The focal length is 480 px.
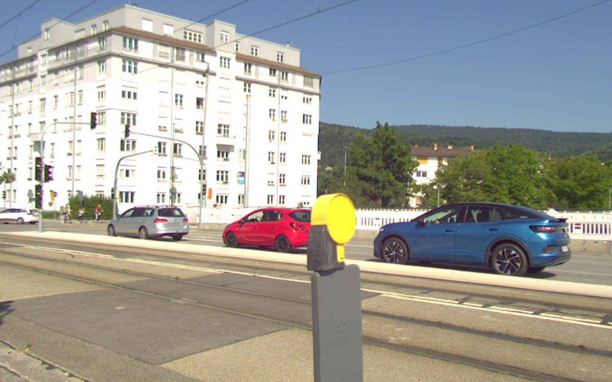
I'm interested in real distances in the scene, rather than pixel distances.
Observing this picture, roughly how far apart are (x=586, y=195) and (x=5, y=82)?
8284 cm

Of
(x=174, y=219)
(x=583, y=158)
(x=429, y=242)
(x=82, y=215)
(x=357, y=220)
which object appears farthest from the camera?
(x=583, y=158)

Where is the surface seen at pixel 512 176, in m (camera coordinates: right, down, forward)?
(25.52, -1.67, 59.94)

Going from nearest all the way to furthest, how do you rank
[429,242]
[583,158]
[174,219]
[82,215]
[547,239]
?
[547,239] < [429,242] < [174,219] < [82,215] < [583,158]

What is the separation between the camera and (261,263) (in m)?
11.2

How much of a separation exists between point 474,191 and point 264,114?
91.7ft

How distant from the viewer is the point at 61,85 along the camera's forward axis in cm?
5790

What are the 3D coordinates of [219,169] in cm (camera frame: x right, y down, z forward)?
(-1068, -253, 5984)

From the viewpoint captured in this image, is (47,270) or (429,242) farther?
(429,242)

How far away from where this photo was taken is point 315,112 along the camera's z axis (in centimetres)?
6932

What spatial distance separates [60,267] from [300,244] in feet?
22.4

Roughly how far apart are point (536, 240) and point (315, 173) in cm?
5967

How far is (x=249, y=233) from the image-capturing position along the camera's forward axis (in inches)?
635

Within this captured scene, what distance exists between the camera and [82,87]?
55027mm

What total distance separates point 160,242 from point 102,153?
3884 centimetres

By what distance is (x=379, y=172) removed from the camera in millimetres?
49242

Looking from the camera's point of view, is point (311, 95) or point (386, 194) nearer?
point (386, 194)

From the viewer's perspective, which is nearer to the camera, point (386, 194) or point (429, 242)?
point (429, 242)

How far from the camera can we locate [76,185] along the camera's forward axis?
182 ft

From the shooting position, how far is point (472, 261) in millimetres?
10756

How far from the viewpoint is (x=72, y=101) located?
56216 millimetres

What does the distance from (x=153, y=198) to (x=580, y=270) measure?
49.0 m

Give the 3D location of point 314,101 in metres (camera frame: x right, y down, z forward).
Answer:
(1.26, -12.50, 69.28)
